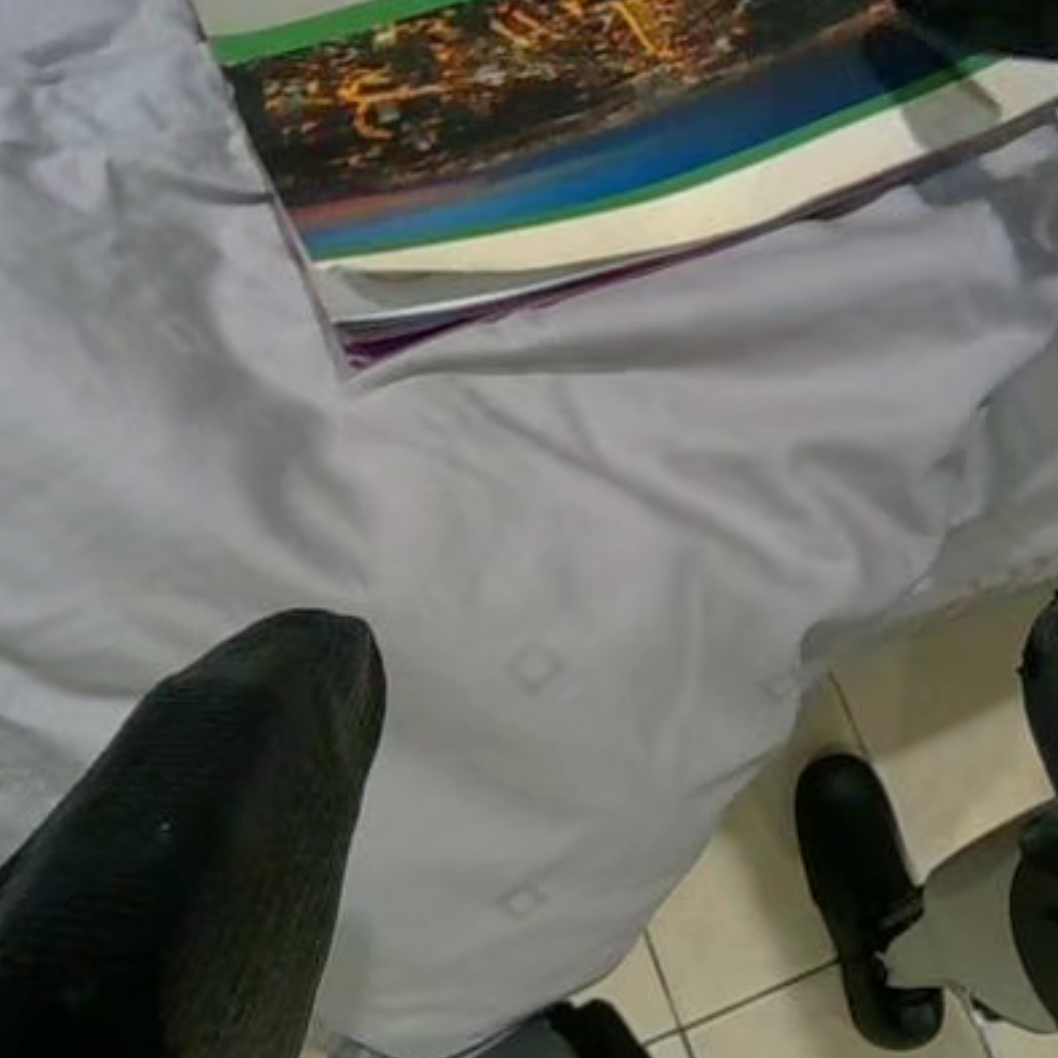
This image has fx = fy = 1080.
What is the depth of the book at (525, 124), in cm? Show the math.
Real size ≈ 19.5 cm
Opposite edges: (247, 124), (1011, 124)
Size in pixels = 1011 - 247 = 764 px
Distance = focal length × real size / size in pixels = 1080 × 19.5 / 764 = 27.6 cm
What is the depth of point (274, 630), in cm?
9.1
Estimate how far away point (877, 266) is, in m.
0.272
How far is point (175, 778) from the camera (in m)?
0.068
